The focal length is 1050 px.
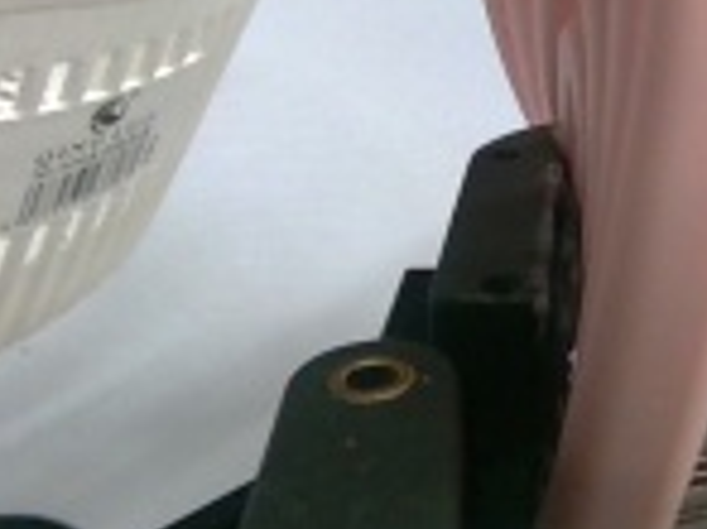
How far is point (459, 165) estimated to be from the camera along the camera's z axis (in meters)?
0.358

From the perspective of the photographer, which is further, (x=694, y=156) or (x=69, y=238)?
(x=69, y=238)

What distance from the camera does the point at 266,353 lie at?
0.269 m

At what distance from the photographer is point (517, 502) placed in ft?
0.259

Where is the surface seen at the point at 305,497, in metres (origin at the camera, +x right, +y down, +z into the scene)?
(-0.002, 0.013, 0.065)

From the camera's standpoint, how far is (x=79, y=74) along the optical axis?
0.598ft

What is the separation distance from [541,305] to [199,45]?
0.464 feet

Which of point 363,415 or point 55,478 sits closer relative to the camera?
point 363,415

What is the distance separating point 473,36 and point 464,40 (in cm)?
1.1

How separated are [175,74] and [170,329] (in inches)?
3.10

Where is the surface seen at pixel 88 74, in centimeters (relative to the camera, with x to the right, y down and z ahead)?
(-4.2, -3.2, 18.3)

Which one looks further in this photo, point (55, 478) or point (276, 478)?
point (55, 478)

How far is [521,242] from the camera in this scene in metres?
0.085

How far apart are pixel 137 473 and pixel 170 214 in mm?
80

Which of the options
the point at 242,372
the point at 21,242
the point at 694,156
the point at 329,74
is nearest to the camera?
the point at 694,156

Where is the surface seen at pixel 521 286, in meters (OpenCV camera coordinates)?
(0.013, 0.002, 0.079)

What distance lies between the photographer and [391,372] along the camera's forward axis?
0.250 feet

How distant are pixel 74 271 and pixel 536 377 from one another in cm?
17.4

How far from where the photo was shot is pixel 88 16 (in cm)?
17.2

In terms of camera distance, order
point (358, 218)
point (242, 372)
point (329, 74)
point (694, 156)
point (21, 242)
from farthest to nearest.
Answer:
point (329, 74)
point (358, 218)
point (242, 372)
point (21, 242)
point (694, 156)

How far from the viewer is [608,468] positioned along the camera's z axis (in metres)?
0.068

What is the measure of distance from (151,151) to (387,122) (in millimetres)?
149

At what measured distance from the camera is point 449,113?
381mm
